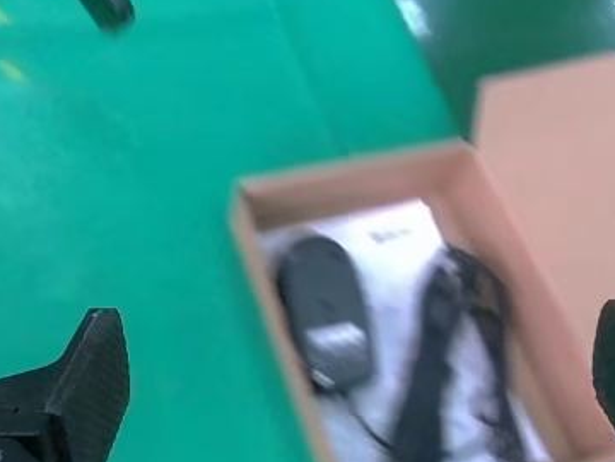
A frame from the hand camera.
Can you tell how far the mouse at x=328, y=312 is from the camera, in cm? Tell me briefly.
From the viewpoint of this photo, the mouse at x=328, y=312 is 49.1 cm away.
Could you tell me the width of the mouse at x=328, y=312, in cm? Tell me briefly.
A gripper closing on the mouse at x=328, y=312 needs an opening of about 5.5 cm.
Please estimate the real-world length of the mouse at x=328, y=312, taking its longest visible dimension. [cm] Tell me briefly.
Lengthwise, the mouse at x=328, y=312 comes in at around 10.4 cm.
